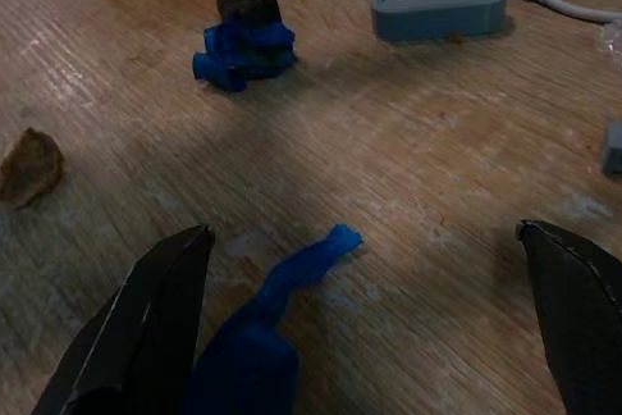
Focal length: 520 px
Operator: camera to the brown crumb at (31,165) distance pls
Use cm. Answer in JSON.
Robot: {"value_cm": 15.4}
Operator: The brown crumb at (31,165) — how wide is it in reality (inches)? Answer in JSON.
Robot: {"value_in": 0.7}
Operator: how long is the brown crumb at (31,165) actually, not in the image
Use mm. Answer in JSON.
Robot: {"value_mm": 25}
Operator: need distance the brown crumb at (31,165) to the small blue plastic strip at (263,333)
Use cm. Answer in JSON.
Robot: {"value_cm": 9.6}
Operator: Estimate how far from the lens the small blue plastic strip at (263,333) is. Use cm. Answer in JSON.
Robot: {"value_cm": 10.5}
